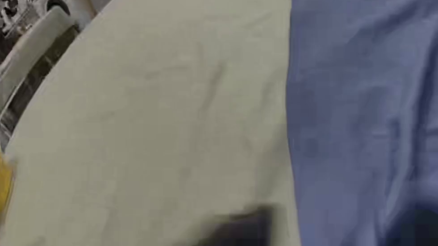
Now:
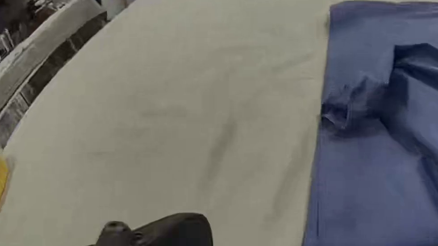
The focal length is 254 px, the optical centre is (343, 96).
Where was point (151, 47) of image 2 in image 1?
[141, 32]
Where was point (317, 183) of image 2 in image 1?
[298, 85]
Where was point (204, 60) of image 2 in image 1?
[194, 30]
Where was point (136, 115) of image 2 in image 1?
[141, 81]
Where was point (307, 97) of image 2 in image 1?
[284, 38]
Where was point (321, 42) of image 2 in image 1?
[290, 2]
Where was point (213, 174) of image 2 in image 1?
[218, 98]
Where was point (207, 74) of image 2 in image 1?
[200, 38]
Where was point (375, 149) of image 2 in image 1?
[338, 59]
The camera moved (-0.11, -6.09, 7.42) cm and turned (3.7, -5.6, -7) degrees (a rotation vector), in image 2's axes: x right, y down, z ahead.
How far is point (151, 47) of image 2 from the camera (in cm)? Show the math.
In image 1: (141, 32)
Lens distortion: too large to triangulate
Estimated depth ~ 38.7 cm
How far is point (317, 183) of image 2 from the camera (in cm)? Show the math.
In image 1: (298, 85)
Lens distortion: small
Without the rotation = (298, 85) rotated by (-3.7, 5.6, 7) degrees = (324, 98)
Parallax in y = 98 - 183 = -85 px
Pixels from centre = 98 - 96 = 2 px
Depth = (focal length * move down - pixels from centre * move ahead) / parallax = (254 * (-6.09) - 2 * 7.42) / (-85) = (-1546.86 - 14.84) / (-85) = -1561.7 / (-85) = 18.4 cm
